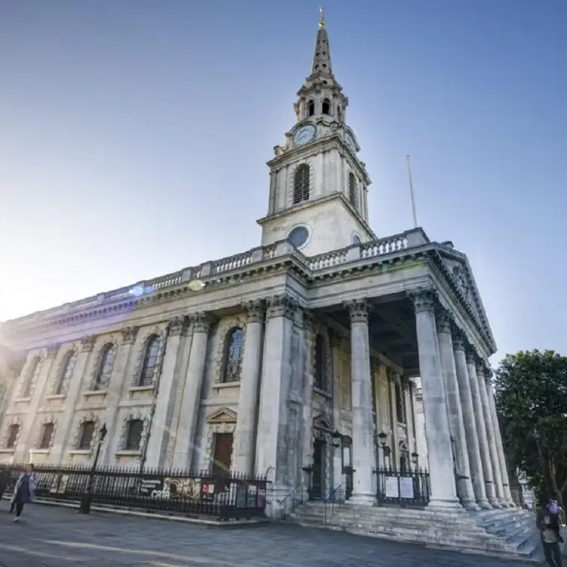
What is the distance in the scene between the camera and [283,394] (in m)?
17.7

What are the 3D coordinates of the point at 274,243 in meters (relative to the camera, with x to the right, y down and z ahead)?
(-0.46, -2.08, 21.17)

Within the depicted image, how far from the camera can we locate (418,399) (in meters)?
37.4

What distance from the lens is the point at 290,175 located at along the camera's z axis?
3070cm

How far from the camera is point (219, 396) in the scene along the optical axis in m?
20.4

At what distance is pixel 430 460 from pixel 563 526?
67.1ft

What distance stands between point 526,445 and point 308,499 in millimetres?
22300

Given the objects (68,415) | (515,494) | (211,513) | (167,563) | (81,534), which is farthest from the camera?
(515,494)

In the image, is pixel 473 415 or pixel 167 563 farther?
pixel 473 415

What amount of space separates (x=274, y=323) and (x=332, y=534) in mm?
8966

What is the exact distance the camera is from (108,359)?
84.6ft

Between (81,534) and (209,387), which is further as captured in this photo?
(209,387)

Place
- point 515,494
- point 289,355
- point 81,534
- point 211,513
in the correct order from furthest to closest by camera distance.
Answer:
point 515,494, point 289,355, point 211,513, point 81,534

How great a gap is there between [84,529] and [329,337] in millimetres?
15157

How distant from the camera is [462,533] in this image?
11.7 meters

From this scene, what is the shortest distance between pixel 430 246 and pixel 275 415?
9.87m

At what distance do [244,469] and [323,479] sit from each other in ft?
15.1

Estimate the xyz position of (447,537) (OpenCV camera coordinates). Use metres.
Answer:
(4.79, 7.41, 11.77)

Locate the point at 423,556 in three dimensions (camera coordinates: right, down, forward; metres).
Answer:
(3.39, 6.61, 9.76)

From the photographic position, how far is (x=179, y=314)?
22.7 metres

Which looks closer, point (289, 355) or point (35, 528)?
point (35, 528)

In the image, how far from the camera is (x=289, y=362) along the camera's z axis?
731 inches

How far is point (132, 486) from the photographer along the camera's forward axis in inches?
628
